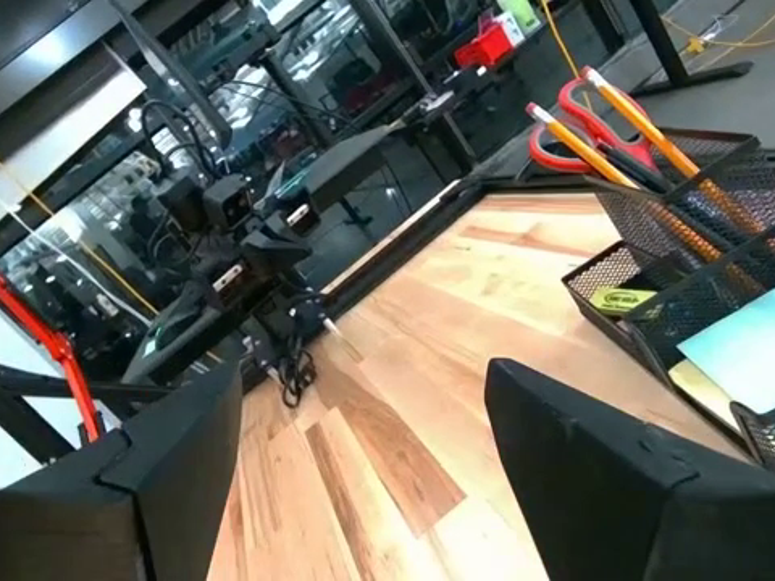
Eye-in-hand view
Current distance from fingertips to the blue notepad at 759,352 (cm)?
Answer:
25.2 cm away.
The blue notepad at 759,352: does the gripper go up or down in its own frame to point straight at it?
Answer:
Move the gripper down.
